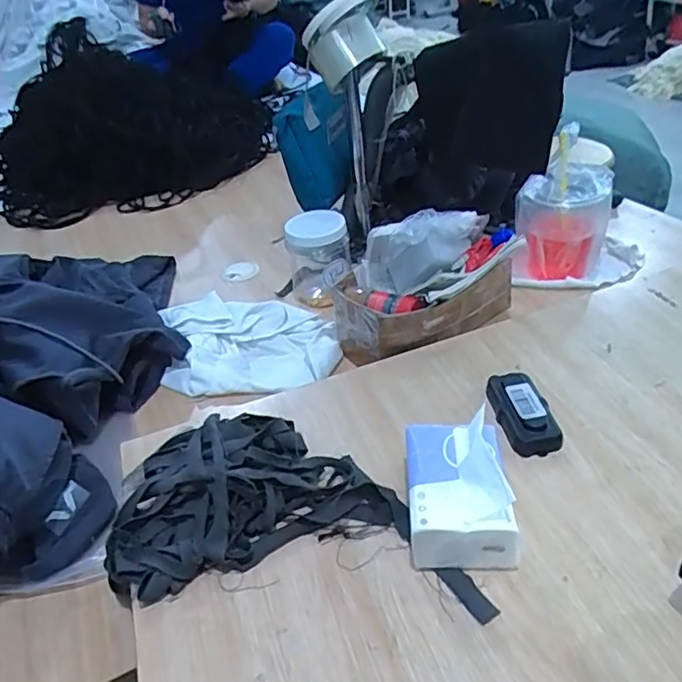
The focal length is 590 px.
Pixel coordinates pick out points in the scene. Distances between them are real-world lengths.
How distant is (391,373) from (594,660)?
36.8 centimetres

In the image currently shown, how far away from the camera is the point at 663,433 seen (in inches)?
23.55

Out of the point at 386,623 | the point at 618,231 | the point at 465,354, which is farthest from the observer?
the point at 618,231

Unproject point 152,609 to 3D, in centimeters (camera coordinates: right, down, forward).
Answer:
(-16.0, 22.8, 50.2)

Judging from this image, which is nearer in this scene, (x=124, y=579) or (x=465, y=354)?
(x=124, y=579)

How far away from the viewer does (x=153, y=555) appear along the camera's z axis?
52.8 centimetres

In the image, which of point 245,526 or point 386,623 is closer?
point 386,623

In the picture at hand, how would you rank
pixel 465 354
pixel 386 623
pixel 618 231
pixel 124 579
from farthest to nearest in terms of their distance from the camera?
pixel 618 231 → pixel 465 354 → pixel 124 579 → pixel 386 623

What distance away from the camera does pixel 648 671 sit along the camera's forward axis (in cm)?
42.4

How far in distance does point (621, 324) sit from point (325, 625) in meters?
0.50

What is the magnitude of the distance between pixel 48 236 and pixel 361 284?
0.83 meters

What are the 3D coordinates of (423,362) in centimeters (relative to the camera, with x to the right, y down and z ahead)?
(10.2, 2.6, 72.7)

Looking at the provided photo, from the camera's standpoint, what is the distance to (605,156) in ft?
5.36

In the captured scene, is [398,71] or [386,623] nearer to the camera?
[386,623]

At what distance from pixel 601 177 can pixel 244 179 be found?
31.19 inches

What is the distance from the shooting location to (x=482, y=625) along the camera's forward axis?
462 millimetres

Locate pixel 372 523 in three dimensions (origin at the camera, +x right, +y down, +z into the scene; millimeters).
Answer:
(29, 168, 547)

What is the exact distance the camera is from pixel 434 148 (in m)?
0.94

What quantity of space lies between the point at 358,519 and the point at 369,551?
3.4 centimetres

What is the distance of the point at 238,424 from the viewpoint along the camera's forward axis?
0.58 metres

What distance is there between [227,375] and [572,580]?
18.99 inches

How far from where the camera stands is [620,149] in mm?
2166

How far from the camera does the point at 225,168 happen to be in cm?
136.7
